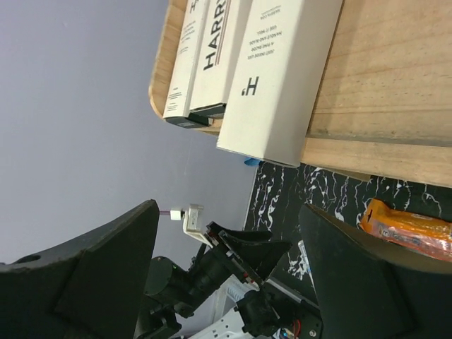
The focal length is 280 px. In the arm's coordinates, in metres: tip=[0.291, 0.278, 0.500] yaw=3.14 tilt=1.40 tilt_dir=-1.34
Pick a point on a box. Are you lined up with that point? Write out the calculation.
Box: at (287, 37)
Where the gripper would land if lowered vertically: (293, 221)
Error right in the image ≈ 0.044 m (as if seen from straight overhead; perspective puts the point's pixel left of the landing spot)
Error up in the image ≈ 0.097 m
Image right, in the arm's axes = (cos(yaw), sin(yaw)) = (cos(3.14), sin(3.14)) = (-1.000, 0.002)
Image up, in the arm's axes = (-sin(yaw), cos(yaw)) = (-0.002, -1.000)
Move = error right × image right + error up × image up = 0.044 × (-1.000, 0.002) + 0.097 × (-0.002, -1.000) = (-0.044, -0.097) m
New position = tip + move = (0.291, 0.278) + (-0.044, -0.097) = (0.247, 0.181) m
Length of the move = √((-0.044)² + (-0.097)²) = 0.107 m
Lined up (within 0.02 m)? 0.107 ≥ 0.02, so no
